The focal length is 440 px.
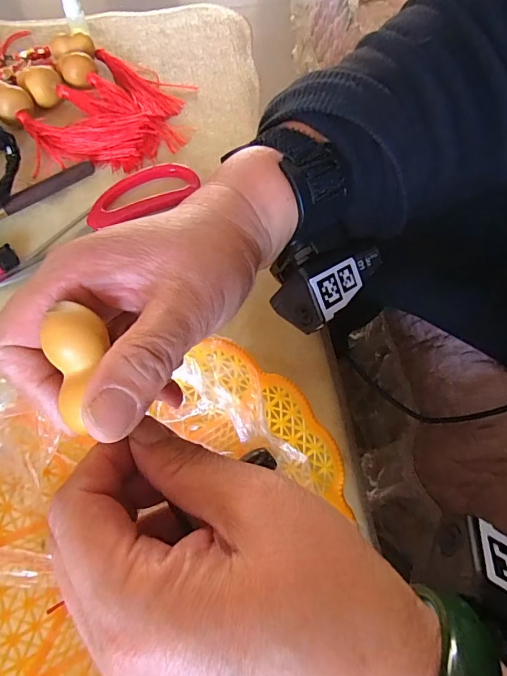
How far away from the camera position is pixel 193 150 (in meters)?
0.399

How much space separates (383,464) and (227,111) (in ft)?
1.478

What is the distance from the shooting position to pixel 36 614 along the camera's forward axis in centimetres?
23.0

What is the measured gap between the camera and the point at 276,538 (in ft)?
0.413

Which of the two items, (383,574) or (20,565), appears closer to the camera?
(383,574)

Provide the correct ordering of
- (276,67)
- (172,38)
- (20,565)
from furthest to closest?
(276,67)
(172,38)
(20,565)

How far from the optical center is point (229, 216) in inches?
7.63

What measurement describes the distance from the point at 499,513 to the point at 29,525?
1.303ft

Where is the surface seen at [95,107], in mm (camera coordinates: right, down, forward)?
(-148, -215, 402)

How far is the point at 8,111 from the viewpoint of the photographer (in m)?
0.387

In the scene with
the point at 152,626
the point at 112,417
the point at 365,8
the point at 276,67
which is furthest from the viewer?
the point at 276,67

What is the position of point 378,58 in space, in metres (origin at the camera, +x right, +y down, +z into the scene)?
(0.068, -0.155, 0.246)

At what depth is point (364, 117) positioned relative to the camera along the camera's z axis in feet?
0.729

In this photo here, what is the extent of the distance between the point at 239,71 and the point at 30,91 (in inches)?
8.03

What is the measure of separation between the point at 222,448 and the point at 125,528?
5.86 inches

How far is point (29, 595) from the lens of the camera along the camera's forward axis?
0.234 meters

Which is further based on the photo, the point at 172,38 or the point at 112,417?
the point at 172,38

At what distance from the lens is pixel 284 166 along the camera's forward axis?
0.699 ft

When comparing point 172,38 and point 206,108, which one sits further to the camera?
point 172,38

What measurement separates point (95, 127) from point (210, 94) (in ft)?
0.397

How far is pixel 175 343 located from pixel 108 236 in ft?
0.176

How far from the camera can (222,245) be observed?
0.605 feet

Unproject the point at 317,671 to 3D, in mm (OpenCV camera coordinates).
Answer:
(15, 81, 110)
